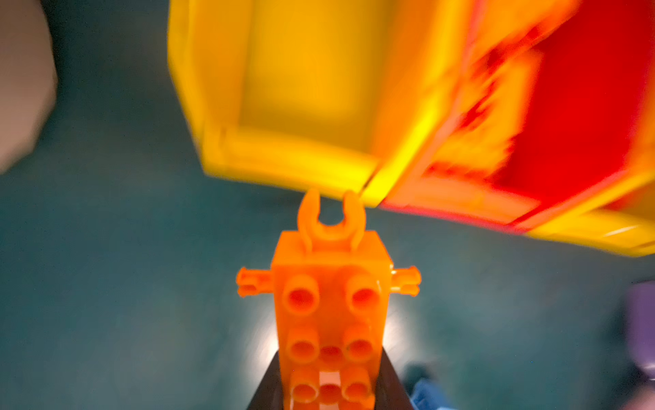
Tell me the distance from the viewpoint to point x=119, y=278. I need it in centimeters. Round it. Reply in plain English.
In this image, the depth of point x=119, y=278 is roughly 18 cm.
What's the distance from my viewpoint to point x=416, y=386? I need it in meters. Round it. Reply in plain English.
Point x=416, y=386 appears at a camera distance of 0.23 m.
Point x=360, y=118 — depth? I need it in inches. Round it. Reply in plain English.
From the viewpoint of this photo, point x=360, y=118 is 7 in away.
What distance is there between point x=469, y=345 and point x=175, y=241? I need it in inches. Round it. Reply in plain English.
A string stretched from point x=469, y=345 to point x=175, y=241 would measure 11 in.
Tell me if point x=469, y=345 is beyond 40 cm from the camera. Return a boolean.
false
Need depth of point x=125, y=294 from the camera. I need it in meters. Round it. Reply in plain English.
Looking through the camera, point x=125, y=294 is about 0.18 m away.
